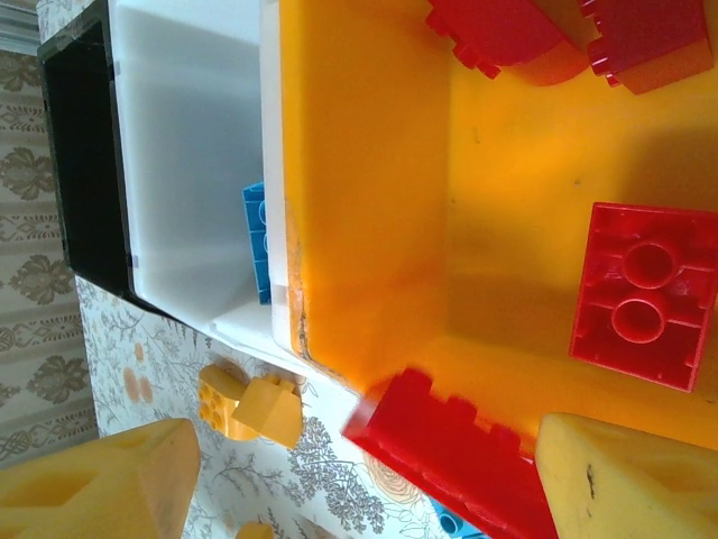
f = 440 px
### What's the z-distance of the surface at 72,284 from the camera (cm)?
61.8 cm.

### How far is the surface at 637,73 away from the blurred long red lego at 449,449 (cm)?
11.4 cm.

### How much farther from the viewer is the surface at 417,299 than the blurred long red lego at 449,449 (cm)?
4.2 cm.

